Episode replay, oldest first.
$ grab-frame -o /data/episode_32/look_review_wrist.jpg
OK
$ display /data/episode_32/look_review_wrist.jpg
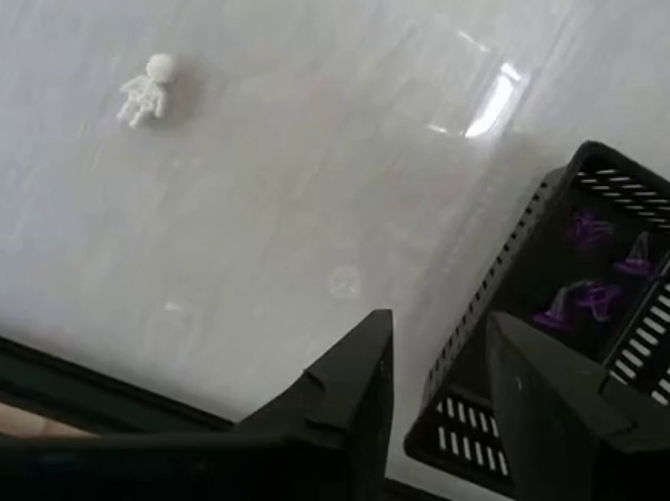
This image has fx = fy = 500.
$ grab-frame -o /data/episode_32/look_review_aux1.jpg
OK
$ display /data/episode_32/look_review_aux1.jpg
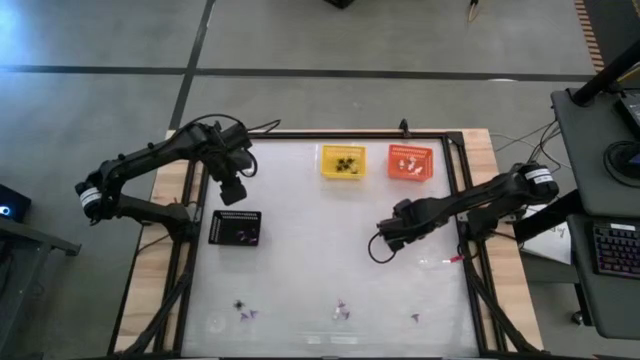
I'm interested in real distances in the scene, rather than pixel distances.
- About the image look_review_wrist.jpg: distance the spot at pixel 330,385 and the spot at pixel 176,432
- It comes to 225 millimeters.
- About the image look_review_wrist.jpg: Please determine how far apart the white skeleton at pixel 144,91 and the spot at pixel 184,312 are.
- It's about 108 millimeters.
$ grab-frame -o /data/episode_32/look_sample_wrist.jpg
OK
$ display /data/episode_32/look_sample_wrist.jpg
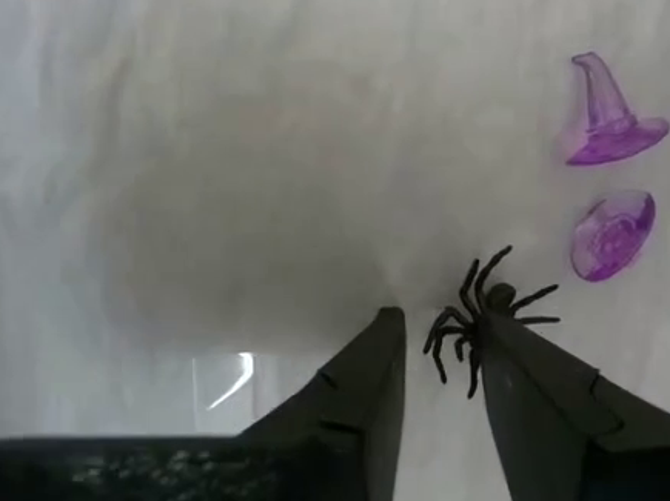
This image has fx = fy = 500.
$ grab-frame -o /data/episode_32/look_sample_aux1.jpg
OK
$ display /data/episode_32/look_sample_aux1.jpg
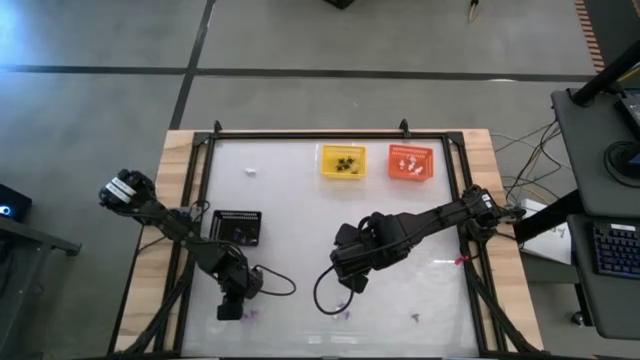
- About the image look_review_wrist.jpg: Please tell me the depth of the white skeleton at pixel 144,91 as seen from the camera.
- It's 230 millimeters away.
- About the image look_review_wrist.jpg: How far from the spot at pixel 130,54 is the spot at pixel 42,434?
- Somewhere around 203 millimeters.
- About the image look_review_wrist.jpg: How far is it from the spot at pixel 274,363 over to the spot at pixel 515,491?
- ~135 millimeters
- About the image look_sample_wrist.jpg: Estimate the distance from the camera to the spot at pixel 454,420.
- Estimated at 115 millimeters.
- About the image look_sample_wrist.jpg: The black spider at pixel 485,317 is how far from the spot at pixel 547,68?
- Roughly 51 millimeters in a straight line.
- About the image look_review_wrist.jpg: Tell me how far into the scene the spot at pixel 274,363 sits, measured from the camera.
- 271 millimeters, roughly.
